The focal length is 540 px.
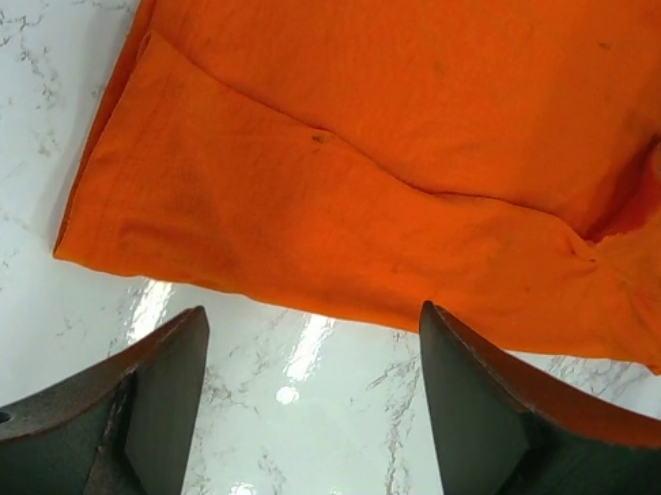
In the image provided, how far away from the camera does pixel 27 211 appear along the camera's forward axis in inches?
9.10

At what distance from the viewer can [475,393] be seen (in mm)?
96

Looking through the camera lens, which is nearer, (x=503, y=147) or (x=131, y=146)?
(x=131, y=146)

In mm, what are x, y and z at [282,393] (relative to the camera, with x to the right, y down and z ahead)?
(-30, 92, 333)

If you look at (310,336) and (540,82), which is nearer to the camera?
(310,336)

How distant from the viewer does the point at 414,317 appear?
36.1cm

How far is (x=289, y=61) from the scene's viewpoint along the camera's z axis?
269mm

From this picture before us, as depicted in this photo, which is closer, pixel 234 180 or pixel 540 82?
pixel 234 180

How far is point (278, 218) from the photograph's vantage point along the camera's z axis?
28.9 centimetres

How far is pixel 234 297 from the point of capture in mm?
297

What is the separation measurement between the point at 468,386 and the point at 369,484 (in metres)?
0.34

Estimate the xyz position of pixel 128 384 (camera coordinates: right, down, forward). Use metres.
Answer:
(-0.033, 0.023, 0.087)

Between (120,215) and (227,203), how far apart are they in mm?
53

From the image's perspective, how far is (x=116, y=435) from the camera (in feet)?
0.26

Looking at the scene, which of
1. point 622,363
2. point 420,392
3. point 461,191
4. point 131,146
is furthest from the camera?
point 622,363

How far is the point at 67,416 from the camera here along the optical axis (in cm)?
7.1

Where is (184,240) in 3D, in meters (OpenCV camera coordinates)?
(-0.073, -0.004, 0.264)

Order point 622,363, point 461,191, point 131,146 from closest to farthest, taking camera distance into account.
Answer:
1. point 131,146
2. point 461,191
3. point 622,363

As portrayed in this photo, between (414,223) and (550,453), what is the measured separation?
0.911 feet

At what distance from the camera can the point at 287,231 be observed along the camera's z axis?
294mm

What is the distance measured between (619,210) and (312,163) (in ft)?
0.98

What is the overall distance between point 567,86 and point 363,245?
0.629 feet

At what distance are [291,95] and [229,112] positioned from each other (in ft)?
0.12
